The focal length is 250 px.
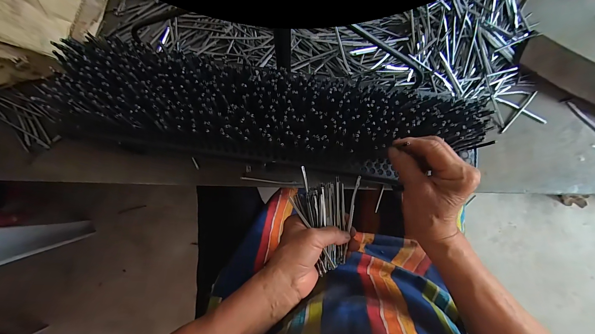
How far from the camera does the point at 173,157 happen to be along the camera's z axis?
43.2cm

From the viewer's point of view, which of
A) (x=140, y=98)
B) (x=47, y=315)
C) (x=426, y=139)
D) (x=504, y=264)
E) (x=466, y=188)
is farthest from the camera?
(x=504, y=264)

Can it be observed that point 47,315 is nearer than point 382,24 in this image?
No

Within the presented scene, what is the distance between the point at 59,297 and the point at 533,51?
1.43 metres

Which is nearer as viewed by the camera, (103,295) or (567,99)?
(567,99)

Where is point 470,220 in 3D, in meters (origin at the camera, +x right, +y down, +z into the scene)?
(0.664, 0.204, 0.973)

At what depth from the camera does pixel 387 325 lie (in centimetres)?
26.3

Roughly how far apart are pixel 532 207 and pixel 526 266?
0.23m

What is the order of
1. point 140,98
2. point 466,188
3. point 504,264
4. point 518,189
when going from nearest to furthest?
point 466,188 → point 140,98 → point 518,189 → point 504,264

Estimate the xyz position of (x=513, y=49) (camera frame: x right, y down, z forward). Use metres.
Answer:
(0.399, -0.218, 0.468)

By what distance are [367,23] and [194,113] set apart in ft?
1.18

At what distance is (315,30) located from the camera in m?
0.47

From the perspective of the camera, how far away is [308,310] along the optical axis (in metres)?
0.28

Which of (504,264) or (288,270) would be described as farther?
(504,264)

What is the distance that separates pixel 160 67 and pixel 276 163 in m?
0.20

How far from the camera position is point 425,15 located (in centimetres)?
46.0

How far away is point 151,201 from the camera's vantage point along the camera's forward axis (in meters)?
0.95

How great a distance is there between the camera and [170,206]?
978 millimetres

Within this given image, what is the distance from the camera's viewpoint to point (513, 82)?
18.40 inches

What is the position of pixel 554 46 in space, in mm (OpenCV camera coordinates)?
(473, -221, 465)

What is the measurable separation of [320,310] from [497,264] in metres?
1.04

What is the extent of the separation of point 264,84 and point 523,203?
3.766 feet

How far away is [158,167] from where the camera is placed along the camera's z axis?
43.4cm
